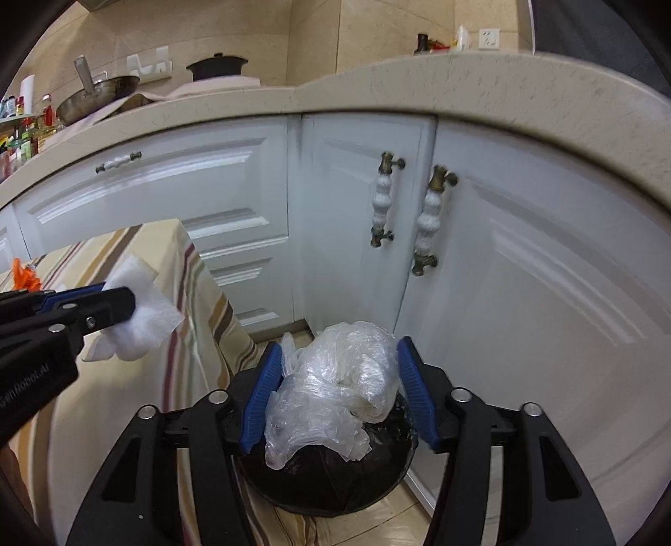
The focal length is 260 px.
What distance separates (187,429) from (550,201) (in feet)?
0.784

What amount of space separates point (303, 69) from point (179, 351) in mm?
916

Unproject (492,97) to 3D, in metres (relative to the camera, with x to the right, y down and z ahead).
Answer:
(0.109, -0.131, 0.123)

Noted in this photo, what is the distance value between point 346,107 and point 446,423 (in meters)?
0.373

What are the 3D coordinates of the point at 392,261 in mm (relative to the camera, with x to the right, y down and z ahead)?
(71, -27, 334)

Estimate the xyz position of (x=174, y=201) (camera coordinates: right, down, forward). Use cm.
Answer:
(-36.4, -17.9, 46.7)

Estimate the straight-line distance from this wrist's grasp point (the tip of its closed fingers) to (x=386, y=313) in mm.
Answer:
262

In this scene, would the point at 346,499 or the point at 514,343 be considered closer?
the point at 514,343

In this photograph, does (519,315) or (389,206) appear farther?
(389,206)

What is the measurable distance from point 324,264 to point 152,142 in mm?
477

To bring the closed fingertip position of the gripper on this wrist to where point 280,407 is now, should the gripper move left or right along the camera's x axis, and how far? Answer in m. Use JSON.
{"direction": "left", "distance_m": 0.025}

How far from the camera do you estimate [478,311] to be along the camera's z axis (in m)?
0.225

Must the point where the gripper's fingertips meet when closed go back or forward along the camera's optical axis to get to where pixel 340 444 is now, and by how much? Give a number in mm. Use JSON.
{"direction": "back", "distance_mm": 43}

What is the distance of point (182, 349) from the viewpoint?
23.2cm

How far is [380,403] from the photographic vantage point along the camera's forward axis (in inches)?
3.87

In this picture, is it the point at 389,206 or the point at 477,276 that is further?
the point at 389,206

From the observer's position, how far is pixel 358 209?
1.254 ft

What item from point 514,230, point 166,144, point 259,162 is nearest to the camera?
point 514,230

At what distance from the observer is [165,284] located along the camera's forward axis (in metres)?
0.237

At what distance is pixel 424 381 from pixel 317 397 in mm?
42

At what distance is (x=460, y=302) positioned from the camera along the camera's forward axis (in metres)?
0.246

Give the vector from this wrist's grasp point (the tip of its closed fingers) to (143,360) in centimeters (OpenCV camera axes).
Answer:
(-15.5, 2.5, 2.4)

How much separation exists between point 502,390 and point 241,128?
0.624 meters

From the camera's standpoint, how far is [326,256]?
55.0cm

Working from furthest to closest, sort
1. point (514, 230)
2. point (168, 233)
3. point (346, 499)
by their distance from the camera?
point (168, 233)
point (346, 499)
point (514, 230)

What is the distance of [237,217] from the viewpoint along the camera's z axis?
571mm

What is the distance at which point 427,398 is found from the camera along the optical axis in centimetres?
7.6
